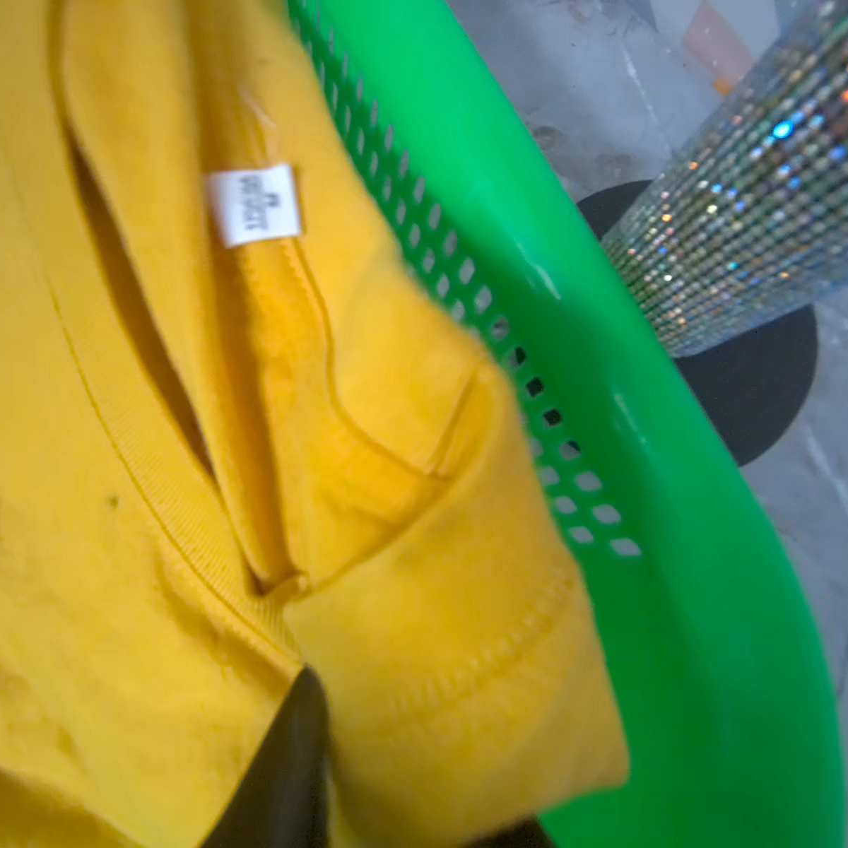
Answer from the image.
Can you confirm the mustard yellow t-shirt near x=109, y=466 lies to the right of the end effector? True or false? False.
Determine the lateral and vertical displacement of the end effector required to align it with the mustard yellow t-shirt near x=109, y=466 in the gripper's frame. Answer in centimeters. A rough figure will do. Left: 6 centimeters, up: 3 centimeters.
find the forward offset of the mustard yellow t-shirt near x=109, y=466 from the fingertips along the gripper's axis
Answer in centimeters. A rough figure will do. Around 3 centimeters.
